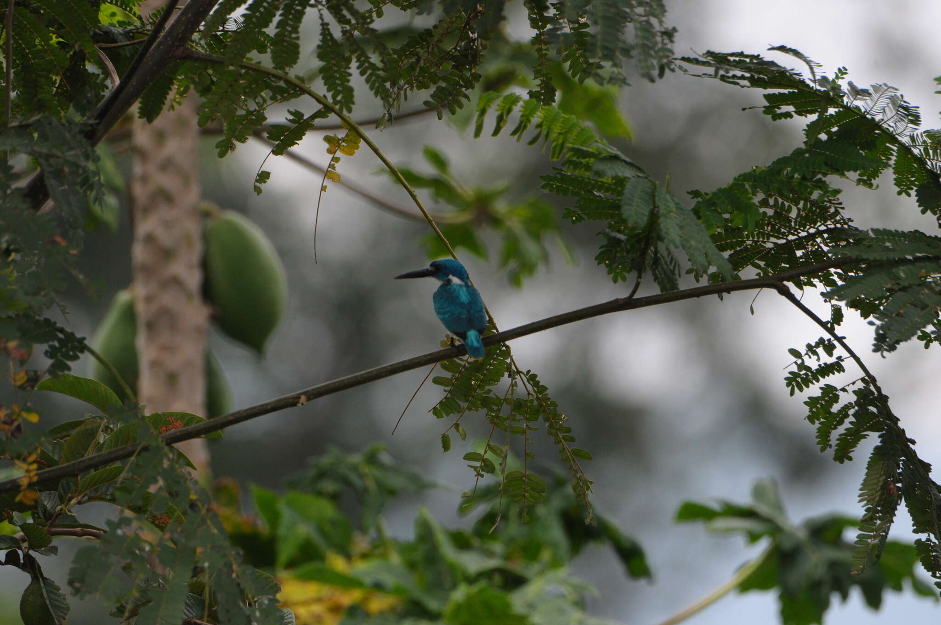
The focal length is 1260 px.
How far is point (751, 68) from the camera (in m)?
1.337
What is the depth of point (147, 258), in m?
2.189
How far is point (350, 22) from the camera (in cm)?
128.7
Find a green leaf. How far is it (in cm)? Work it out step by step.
Position in the image: (82, 391)
Opposite edges: (42, 380), (121, 403)
Size in pixels = sqrt((121 - 42)^2 + (403 - 380)^2) = 82 px
Physical size: about 8.8 cm
Distance from the camera = focal length * physical size / size in pixels = 1260 * 8.8 / 82 = 135.2 cm
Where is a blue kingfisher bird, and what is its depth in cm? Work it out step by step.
Position in the image: (456, 302)
Opposite edges: (433, 261), (483, 357)
Size in pixels = sqrt((483 - 433)^2 + (357 - 261)^2) = 108 px
Physical size: about 12.7 cm
Distance from the camera = focal length * physical size / size in pixels = 1260 * 12.7 / 108 = 148.2 cm
